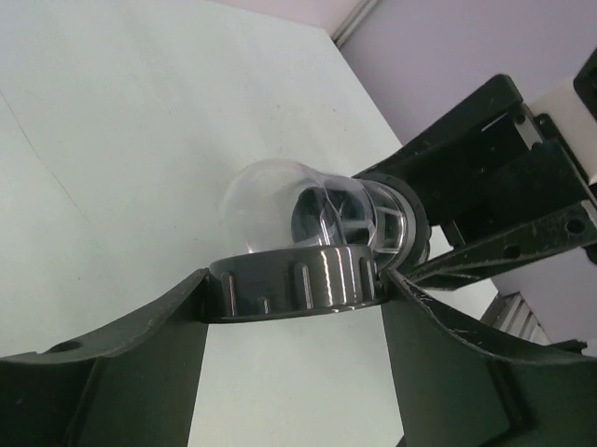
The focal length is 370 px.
The elbow collar near column 280, row 277 lies at roughly 0.117 m from the camera.
From the lens, point column 164, row 142 is about 0.409 m away.
From the lens, point column 403, row 127 is about 0.866 m away.
The depth of point column 401, row 217 is 0.209 m.
Comparing how far point column 106, row 72 and point column 296, row 138 are from the camera, the farther is point column 296, row 138.
